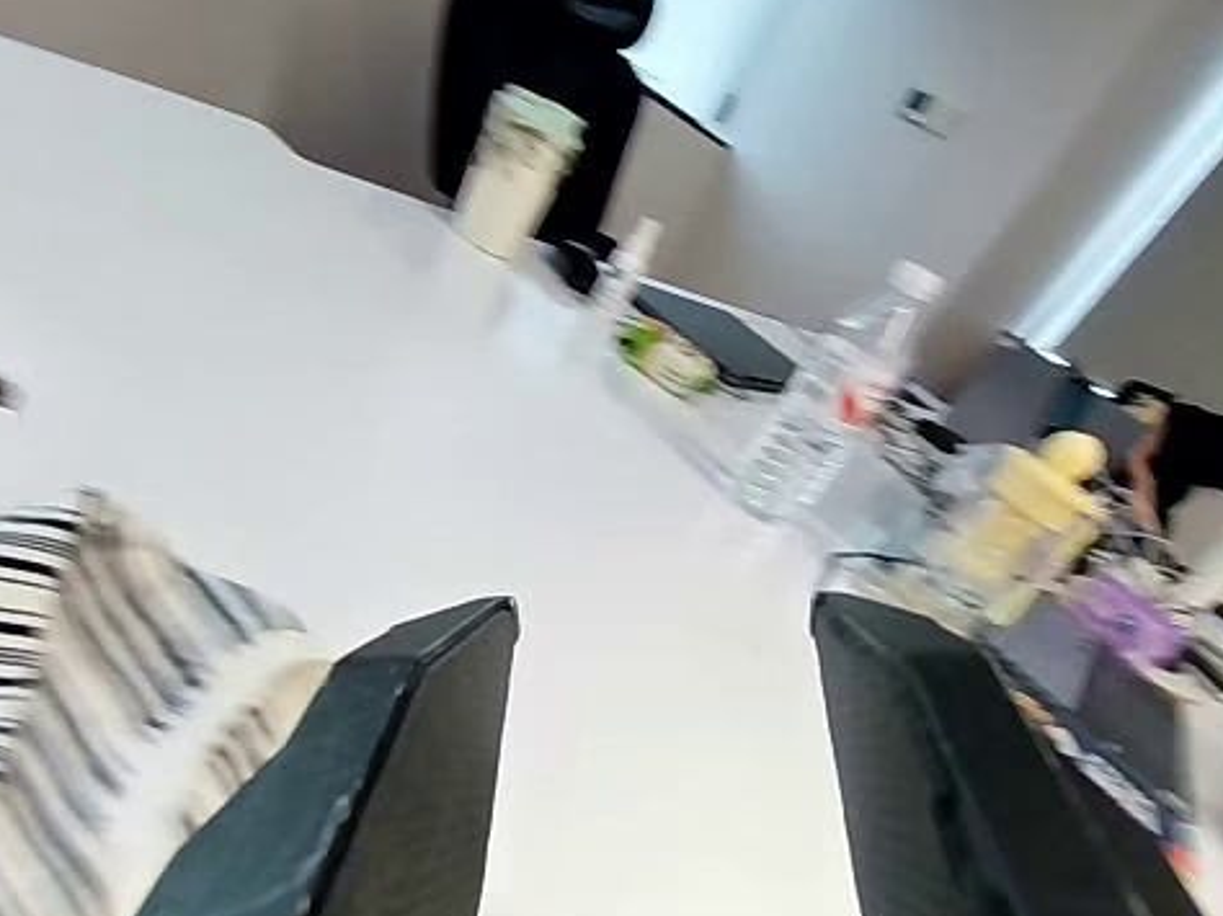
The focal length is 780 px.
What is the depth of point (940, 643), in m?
0.076
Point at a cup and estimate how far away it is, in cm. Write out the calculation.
Location: (512, 163)
Edge pixels: (476, 158), (553, 193)
Apparent size = sqrt((553 - 476)^2 + (193 - 158)^2) = 85 px
Actual size: about 8.0 cm
Depth = focal length * actual size / apparent size = 780 * 8.0 / 85 = 73.4 cm
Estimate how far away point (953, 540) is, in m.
0.609
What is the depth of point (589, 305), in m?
0.862
